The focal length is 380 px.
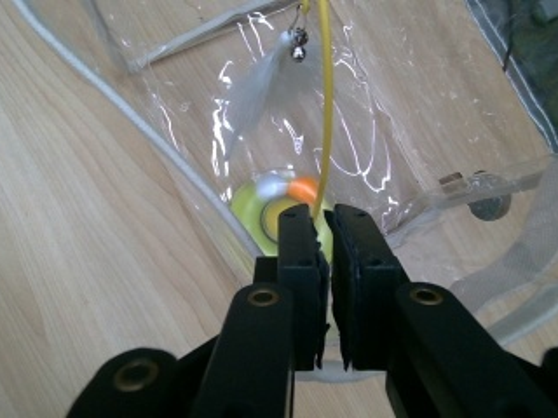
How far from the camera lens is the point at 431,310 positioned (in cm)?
6.6

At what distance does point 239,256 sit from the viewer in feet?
1.048

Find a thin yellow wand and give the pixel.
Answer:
(326, 107)

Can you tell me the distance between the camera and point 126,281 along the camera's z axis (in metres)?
0.306

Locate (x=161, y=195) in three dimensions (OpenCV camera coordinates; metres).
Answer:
(-0.097, -0.011, 0.317)

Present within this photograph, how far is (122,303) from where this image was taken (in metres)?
0.304

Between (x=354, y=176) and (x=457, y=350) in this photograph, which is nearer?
(x=457, y=350)

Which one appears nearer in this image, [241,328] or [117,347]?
[241,328]

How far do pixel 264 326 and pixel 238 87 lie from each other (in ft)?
0.989

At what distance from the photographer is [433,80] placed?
0.362 metres

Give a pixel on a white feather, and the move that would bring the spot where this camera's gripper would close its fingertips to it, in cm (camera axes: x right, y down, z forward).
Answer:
(258,82), offset (-3.0, -11.9, 22.5)

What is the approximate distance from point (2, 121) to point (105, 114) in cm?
7.8

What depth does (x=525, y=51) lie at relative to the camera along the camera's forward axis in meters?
1.141

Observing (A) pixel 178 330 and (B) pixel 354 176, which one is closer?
(A) pixel 178 330

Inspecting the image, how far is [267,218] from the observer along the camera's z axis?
300mm

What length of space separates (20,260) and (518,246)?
1.116 feet

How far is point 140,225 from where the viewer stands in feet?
1.026

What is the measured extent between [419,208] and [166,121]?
23.6cm

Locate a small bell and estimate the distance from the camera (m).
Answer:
(299, 44), 0.343 m

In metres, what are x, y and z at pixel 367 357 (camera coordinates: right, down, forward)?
(0.019, 0.031, 0.079)
